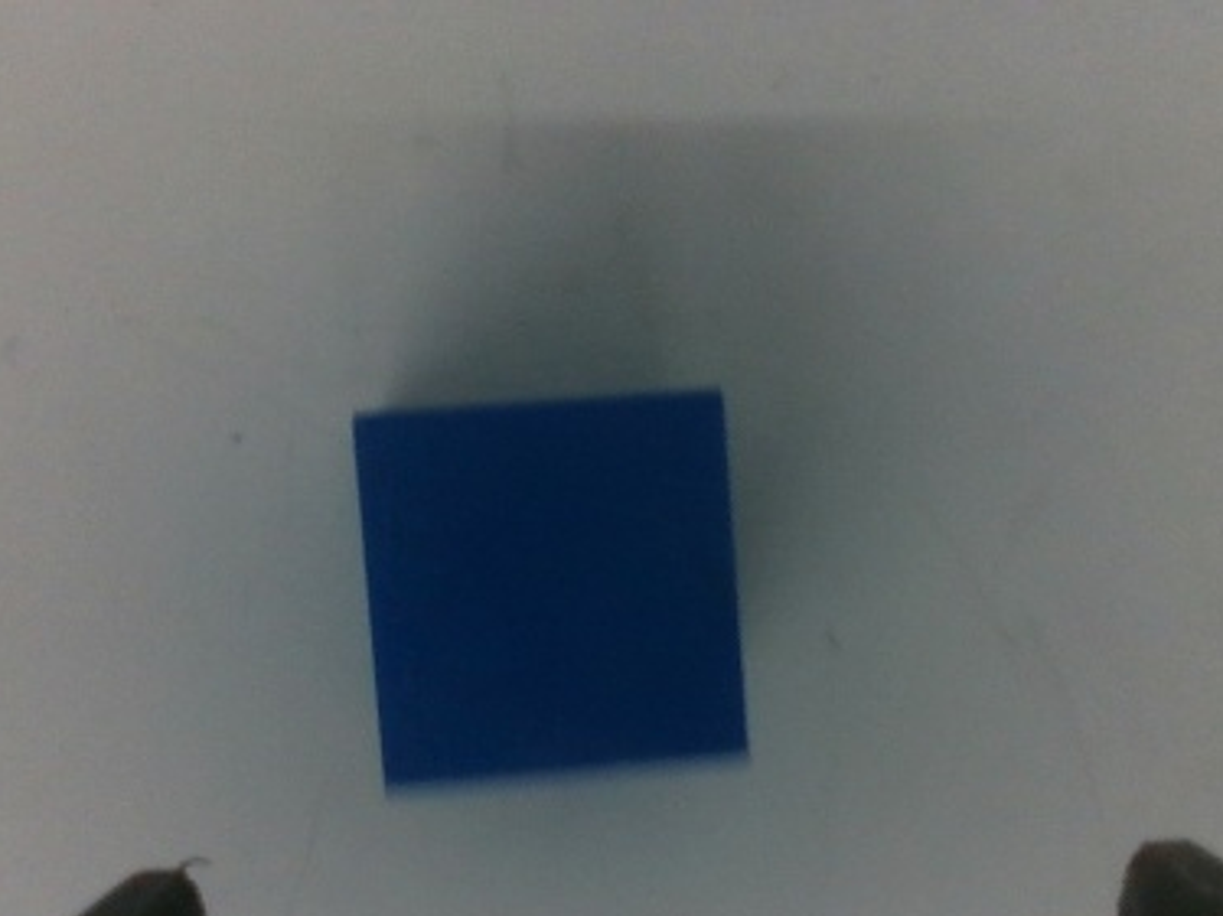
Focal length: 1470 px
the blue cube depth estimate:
194 millimetres
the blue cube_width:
48 millimetres
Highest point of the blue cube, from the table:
53 millimetres
